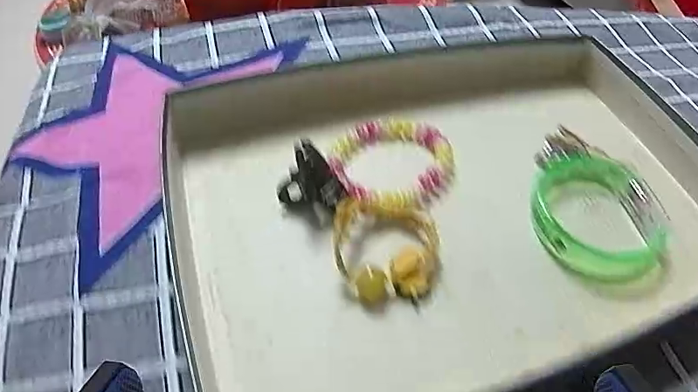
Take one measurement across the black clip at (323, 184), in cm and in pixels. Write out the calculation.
Actual size: about 2.8 cm
Edge pixels: (291, 171), (345, 193)
Apparent size = sqrt((345 - 291)^2 + (193 - 171)^2) = 58 px
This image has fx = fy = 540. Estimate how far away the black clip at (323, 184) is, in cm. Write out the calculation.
Depth = focal length * actual size / apparent size = 540 * 2.8 / 58 = 26.1 cm
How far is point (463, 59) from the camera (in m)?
0.332
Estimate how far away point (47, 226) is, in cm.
25.7
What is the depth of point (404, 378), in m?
0.209
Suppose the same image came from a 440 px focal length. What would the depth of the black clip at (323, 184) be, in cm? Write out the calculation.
Depth = focal length * actual size / apparent size = 440 * 2.8 / 58 = 21.2 cm
